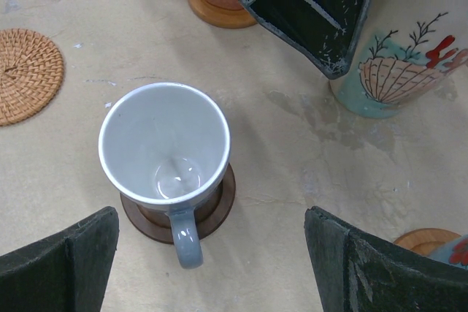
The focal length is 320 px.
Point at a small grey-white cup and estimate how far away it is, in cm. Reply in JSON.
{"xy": [163, 142], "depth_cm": 22.2}
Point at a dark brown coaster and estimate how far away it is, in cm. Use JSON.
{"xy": [220, 212], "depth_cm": 24.3}
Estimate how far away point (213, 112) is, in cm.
17.1
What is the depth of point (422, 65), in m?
0.194
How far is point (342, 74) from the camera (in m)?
0.190
